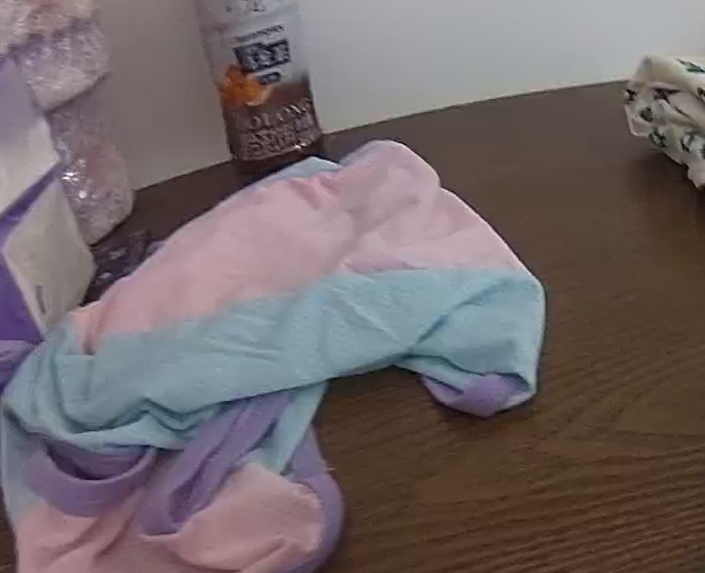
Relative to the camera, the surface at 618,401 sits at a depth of 23 cm.
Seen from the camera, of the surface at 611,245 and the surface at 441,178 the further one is the surface at 441,178.
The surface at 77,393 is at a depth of 26 cm.
